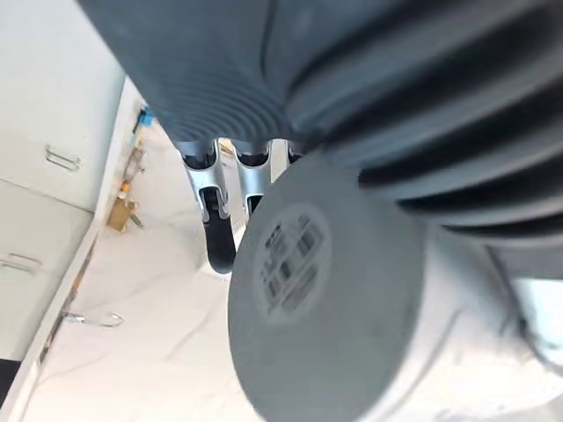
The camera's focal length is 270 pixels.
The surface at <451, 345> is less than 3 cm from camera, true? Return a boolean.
False
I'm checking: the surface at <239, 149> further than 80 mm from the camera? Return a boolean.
True
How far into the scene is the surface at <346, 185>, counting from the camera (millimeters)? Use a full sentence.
In camera coordinates, the surface at <346, 185> has a depth of 71 mm.
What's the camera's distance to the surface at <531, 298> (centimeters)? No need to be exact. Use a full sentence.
In camera coordinates, the surface at <531, 298> has a depth of 6 cm.
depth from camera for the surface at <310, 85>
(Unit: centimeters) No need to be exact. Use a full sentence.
Relative to the camera, the surface at <310, 85> sits at a depth of 6 cm.
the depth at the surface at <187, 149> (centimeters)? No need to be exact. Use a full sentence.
The estimated depth of the surface at <187, 149> from the camera is 11 cm.
